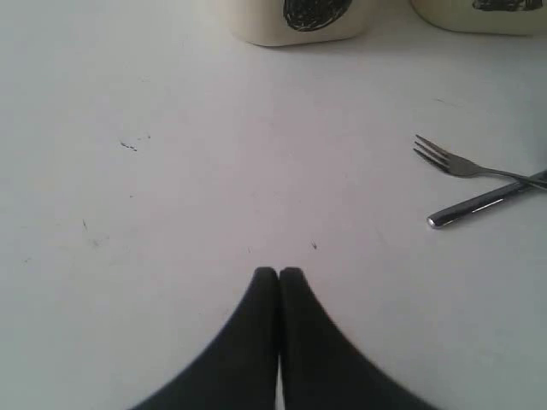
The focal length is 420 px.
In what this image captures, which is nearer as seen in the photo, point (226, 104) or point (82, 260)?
point (82, 260)

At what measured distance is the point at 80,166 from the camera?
10.96 inches

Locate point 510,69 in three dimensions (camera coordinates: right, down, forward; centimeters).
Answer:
(23.6, -11.5, 42.1)

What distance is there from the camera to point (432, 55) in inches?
16.80

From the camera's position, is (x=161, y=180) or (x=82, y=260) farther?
(x=161, y=180)

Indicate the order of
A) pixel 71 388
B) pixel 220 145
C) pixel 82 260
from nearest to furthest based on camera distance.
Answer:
1. pixel 71 388
2. pixel 82 260
3. pixel 220 145

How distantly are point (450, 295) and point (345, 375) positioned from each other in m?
0.198

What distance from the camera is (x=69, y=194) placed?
0.858 ft

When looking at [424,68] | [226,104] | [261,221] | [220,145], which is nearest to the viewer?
[261,221]

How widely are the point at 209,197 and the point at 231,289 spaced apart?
6.8cm

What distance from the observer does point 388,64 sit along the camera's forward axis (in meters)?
0.408

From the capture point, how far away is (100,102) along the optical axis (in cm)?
32.7

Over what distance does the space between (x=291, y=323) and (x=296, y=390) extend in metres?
0.021

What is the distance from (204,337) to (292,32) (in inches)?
11.24

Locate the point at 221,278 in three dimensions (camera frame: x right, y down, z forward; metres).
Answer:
(-0.028, 0.051, 0.232)

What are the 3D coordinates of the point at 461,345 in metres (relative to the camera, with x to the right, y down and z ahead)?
(0.099, 0.083, 0.221)

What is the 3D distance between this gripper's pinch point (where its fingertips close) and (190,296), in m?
0.116

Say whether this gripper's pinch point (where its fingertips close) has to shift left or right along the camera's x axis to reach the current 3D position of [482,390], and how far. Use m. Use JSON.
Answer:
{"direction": "right", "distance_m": 0.100}

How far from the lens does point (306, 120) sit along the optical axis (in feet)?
1.108

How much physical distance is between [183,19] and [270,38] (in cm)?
10.2

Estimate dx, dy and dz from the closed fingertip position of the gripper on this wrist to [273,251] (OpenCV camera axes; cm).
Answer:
(-0.1, 0.7, 12.8)

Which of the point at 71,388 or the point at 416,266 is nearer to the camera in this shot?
the point at 71,388

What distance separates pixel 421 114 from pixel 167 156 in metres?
0.215

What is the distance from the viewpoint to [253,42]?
40.1 centimetres

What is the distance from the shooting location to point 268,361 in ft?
0.241

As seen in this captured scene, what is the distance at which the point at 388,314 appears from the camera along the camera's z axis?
0.228 meters

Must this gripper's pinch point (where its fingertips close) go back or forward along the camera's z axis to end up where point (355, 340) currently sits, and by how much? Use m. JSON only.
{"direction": "forward", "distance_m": 0.096}
